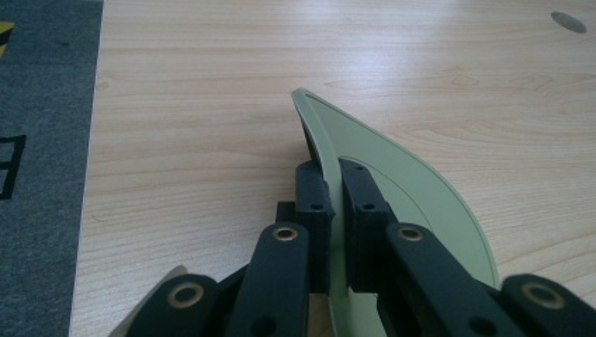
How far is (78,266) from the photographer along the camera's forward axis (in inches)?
5.56

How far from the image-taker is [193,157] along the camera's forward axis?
0.184 meters

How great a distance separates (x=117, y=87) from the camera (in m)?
0.203

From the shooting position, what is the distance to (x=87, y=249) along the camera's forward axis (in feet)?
0.478

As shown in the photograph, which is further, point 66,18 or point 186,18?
point 66,18

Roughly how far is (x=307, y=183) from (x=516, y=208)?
188 mm

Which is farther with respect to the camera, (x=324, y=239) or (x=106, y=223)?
(x=106, y=223)

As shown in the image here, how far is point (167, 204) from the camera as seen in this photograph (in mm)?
165

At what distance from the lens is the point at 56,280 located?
695 mm

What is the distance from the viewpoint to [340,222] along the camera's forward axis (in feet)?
0.300

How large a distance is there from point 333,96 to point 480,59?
18.2cm

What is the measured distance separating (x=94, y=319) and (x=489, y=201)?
236 millimetres

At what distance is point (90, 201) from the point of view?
159 millimetres

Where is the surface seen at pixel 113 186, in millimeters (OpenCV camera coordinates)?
(-101, 9, 166)

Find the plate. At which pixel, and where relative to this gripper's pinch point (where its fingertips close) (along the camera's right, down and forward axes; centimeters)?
[392,190], offset (3.9, 0.4, 4.5)

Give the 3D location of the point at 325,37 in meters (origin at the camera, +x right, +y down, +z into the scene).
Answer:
(0.025, -0.121, 0.279)

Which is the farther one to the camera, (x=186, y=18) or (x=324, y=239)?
(x=186, y=18)

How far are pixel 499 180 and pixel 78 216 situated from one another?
903 millimetres
